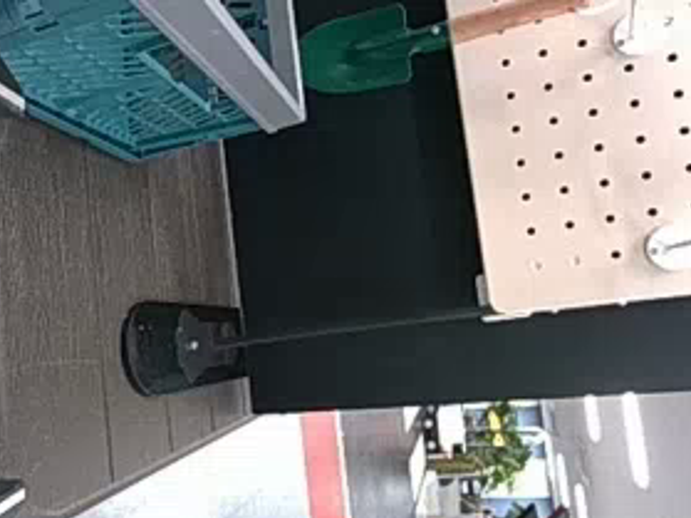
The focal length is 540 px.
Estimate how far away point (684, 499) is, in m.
2.824
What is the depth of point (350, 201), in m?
0.555
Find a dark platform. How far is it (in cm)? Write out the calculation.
Pixel: (65, 273)
Endpoints: (83, 149), (101, 498)
Size in the image = √((101 − 83)² + (498 − 149)²) = 349 px
True size ≈ 25.4 cm
Depth = focal length × true size / size in the image = 540 × 25.4 / 349 = 39.3 cm
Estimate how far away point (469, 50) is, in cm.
46.5
